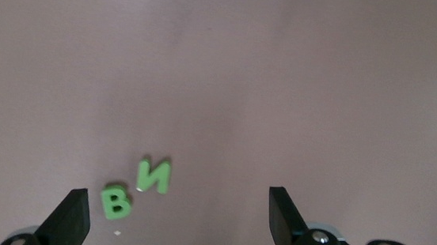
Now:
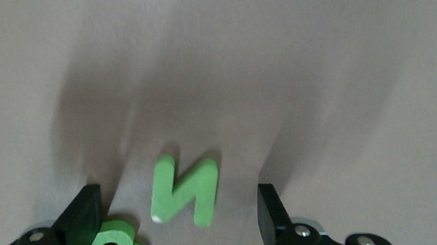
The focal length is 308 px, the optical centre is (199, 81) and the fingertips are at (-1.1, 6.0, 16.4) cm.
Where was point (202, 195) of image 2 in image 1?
[162, 178]
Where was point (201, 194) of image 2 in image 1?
[161, 178]
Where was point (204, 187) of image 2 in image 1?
[163, 174]
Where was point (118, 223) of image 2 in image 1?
[117, 186]
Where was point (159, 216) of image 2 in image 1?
[140, 188]
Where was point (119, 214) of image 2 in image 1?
[117, 181]
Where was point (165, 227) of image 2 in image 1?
[143, 192]
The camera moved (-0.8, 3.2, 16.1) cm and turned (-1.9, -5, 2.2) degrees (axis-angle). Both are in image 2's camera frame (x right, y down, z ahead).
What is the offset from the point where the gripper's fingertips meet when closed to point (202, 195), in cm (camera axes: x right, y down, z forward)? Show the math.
Same point in image 1: (162, 178)
Lens distortion: small
With the camera's turn undone = (162, 178) rotated by (1.9, 5, -2.2) degrees = (193, 167)
Parallax in y = 167 − 195 = -28 px
Pixels from centre = 167 − 81 = 86 px
Depth = (focal length × move down − pixels from centre × move ahead) ÷ parallax = (308 × 3.2 − 86 × 16.1) ÷ (-28) = (985.6 − 1384.6) ÷ (-28) = -399 ÷ (-28) = 14.2 cm
Right of the camera = (x − centre x) × depth ÷ focal length = (202 − 199) × 14.2 ÷ 308 = 0.1 cm
Down from the camera = (y − centre y) × depth ÷ focal length = (195 − 81) × 14.2 ÷ 308 = 5.3 cm
From the fingertips = (right, down, depth) − fingertips = (0.1, 5.3, 14.2) − (-1.1, 6.0, 16.4) = (1.2, -0.7, -2.2) cm
Would closing now pinch that exact spot? yes
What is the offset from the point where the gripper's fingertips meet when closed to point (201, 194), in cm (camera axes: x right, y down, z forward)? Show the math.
Same point in image 1: (161, 178)
Lens distortion: small
With the camera's turn undone = (161, 178) rotated by (1.9, 5, -2.2) degrees = (192, 167)
Parallax in y = 167 − 194 = -27 px
Pixels from centre = 167 − 81 = 86 px
Depth = (focal length × move down − pixels from centre × move ahead) ÷ parallax = (308 × 3.2 − 86 × 16.1) ÷ (-27) = (985.6 − 1384.6) ÷ (-27) = -399 ÷ (-27) = 14.8 cm
Right of the camera = (x − centre x) × depth ÷ focal length = (201 − 199) × 14.8 ÷ 308 = 0.1 cm
Down from the camera = (y − centre y) × depth ÷ focal length = (194 − 81) × 14.8 ÷ 308 = 5.4 cm
From the fingertips = (right, down, depth) − fingertips = (0.1, 5.4, 14.8) − (-1.1, 6.0, 16.4) = (1.2, -0.6, -1.6) cm
Would closing now pinch that exact spot? yes
